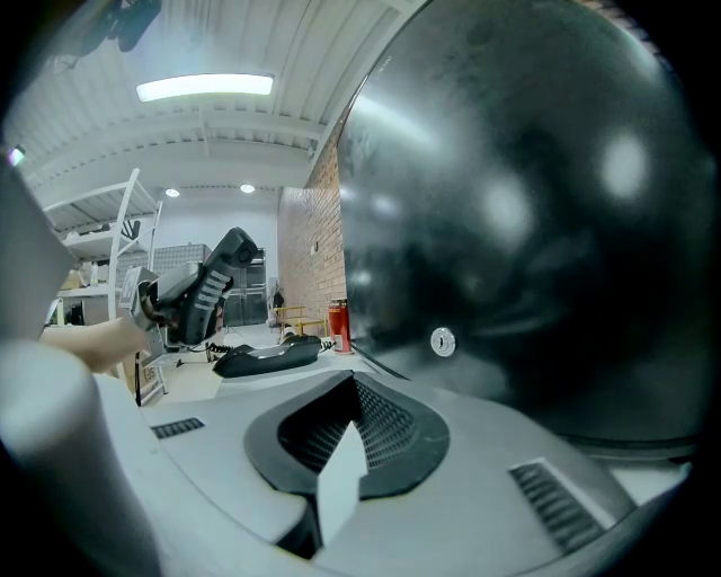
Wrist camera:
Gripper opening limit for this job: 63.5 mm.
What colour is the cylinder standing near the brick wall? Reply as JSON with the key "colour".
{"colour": "red"}
Depth estimate for the spot at pixel [303, 150], please.
Approximately 188 cm
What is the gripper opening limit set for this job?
63.5 mm
Which one is farther, camera-wise: the spot at pixel [304, 278] or the handset at [204, 287]?
The spot at pixel [304, 278]
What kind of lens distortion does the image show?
Wide-angle fisheye distortion
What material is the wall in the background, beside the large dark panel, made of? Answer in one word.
Brick
What's the distance to the spot at pixel [426, 138] from the camera position?
Approximately 11 cm
